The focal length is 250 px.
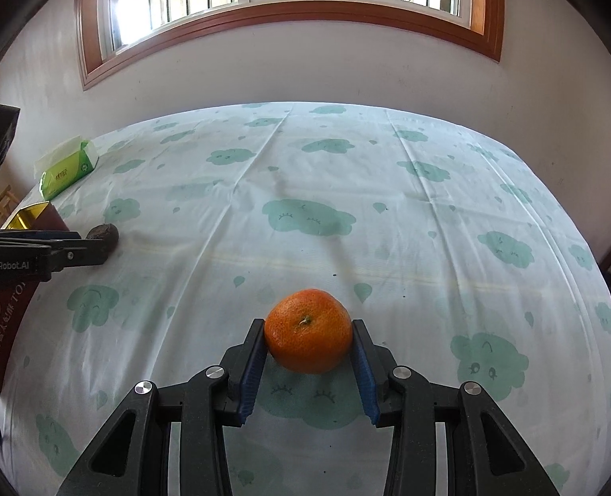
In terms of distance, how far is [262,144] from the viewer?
294 millimetres

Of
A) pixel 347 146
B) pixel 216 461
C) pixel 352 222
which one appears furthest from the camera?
pixel 347 146

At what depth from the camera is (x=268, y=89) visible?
616mm

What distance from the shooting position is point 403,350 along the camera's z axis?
0.117 meters

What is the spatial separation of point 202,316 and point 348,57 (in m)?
0.711

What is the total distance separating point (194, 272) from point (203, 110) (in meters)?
0.488

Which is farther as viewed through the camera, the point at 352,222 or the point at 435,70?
the point at 435,70

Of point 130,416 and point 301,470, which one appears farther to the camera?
point 301,470

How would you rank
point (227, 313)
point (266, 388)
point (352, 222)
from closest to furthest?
point (266, 388)
point (227, 313)
point (352, 222)

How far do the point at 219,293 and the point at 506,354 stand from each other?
19.0cm

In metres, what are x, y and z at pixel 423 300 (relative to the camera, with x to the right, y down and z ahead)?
(0.074, 0.032, 0.138)

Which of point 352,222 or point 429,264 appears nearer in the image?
point 429,264

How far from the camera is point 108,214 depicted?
0.691ft

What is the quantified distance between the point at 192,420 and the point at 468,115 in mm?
857

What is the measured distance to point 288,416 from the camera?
9.5 cm

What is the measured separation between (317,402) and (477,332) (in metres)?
0.106

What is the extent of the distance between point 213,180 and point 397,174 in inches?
7.63

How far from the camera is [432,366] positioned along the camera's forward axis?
10.9 centimetres

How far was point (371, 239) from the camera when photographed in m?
0.174

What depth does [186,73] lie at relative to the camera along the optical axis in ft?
1.898

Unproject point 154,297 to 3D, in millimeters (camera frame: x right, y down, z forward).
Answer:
(-103, 32, 141)

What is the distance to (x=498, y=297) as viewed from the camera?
0.136 meters

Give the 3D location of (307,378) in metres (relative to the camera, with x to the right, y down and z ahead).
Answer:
(0.001, 0.064, 0.109)
